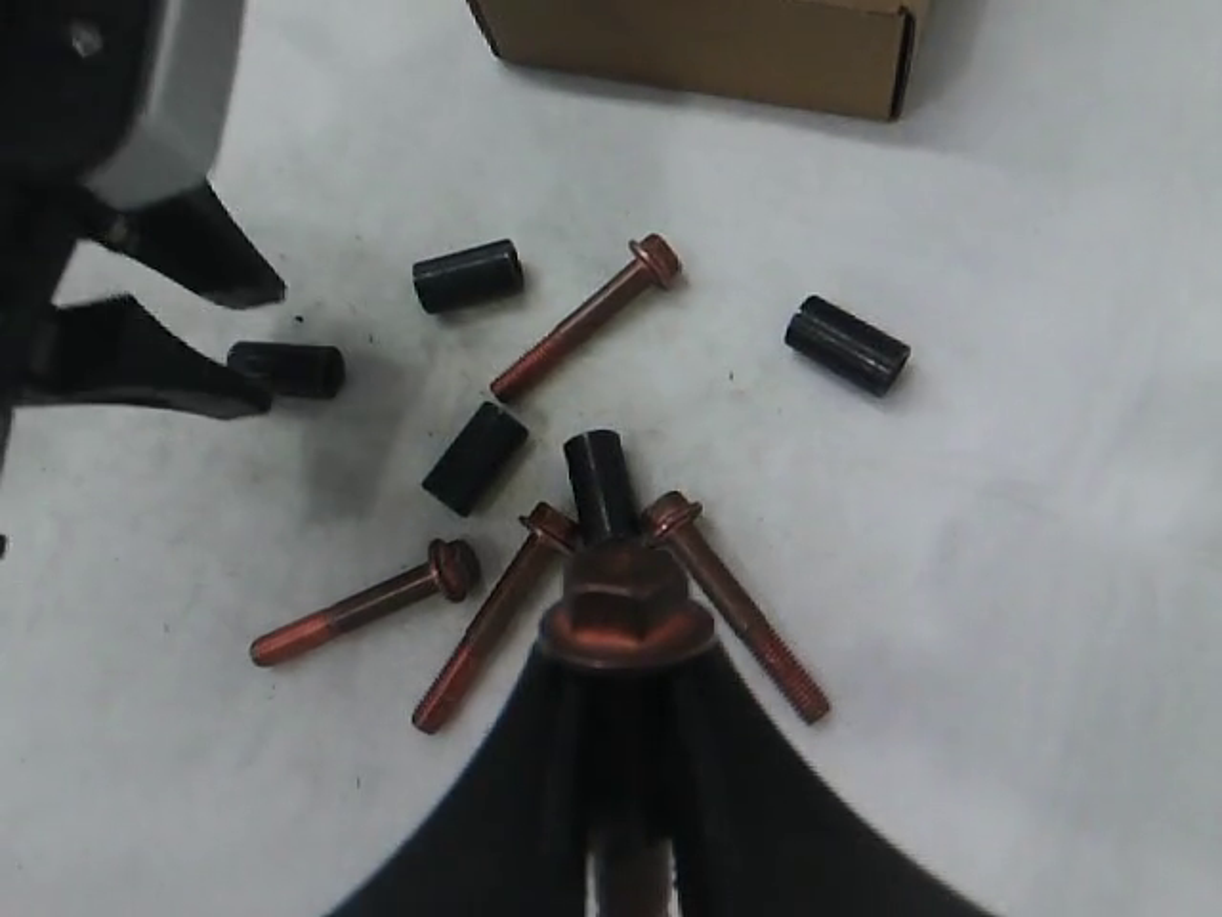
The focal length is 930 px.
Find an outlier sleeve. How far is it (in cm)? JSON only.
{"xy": [844, 344], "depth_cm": 27.9}
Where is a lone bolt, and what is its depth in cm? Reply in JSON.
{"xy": [577, 318], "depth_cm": 30.5}
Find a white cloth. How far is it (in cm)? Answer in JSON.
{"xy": [1032, 575], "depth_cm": 25.7}
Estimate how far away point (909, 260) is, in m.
0.293
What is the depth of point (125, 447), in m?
0.331
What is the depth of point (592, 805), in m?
0.105
